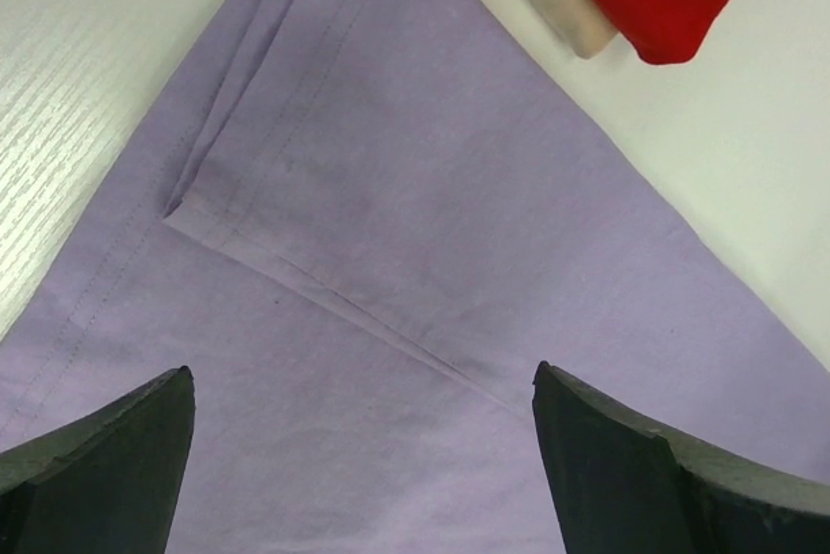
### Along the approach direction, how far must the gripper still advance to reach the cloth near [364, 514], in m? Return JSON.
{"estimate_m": 0.015}

